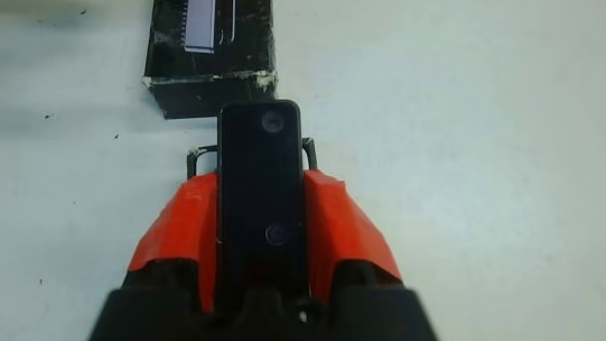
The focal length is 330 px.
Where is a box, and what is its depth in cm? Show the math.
Position in the image: (211, 46)
Edges: (152, 19), (271, 19)
Apparent size = 271 - 152 = 119 px
Real size ~ 5.4 cm
Distance from the camera = focal length * real size / apparent size = 330 * 5.4 / 119 = 15.0 cm
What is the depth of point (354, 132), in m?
0.156
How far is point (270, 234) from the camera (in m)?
0.108
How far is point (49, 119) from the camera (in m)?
0.166
